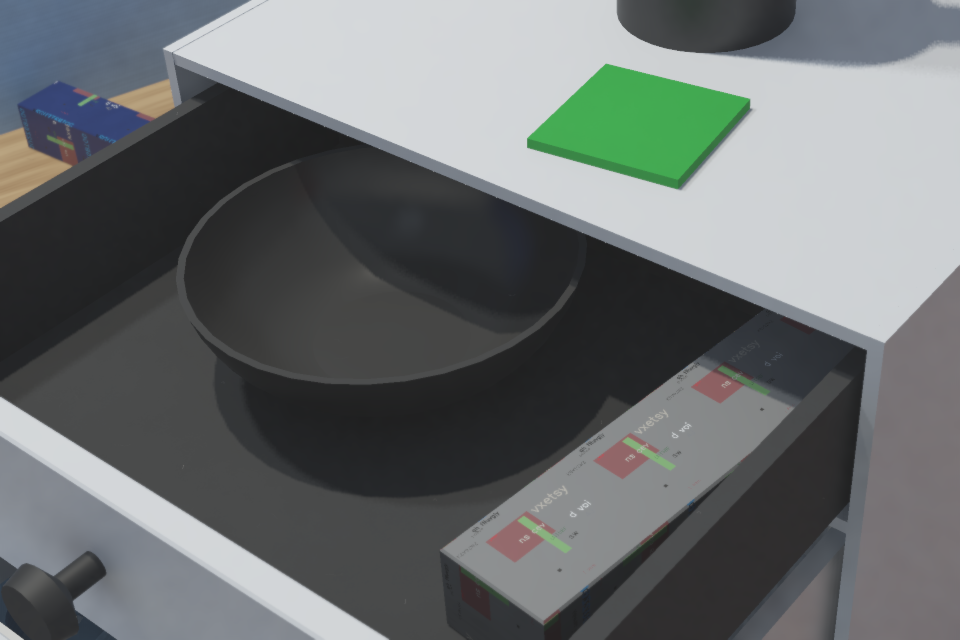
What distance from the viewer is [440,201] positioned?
2.280 feet

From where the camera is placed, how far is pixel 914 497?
60.7 centimetres

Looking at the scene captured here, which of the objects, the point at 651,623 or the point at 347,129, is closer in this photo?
the point at 651,623

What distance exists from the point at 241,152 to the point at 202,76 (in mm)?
39

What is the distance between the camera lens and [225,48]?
0.70 m

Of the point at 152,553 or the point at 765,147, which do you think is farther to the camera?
the point at 765,147

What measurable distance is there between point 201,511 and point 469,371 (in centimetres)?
11.1

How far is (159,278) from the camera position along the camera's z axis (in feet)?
2.32

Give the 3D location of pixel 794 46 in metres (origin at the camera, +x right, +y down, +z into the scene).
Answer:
(0.129, -0.112, 0.672)

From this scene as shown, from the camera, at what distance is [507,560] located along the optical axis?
51.6 cm

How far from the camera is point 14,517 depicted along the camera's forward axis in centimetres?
55.3

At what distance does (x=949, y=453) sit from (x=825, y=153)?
0.12 metres

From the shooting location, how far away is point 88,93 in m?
1.28

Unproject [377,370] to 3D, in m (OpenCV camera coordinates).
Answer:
(-0.040, 0.020, 0.644)

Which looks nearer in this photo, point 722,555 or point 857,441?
point 722,555

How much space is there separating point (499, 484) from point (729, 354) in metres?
0.10

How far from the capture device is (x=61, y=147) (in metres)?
1.27

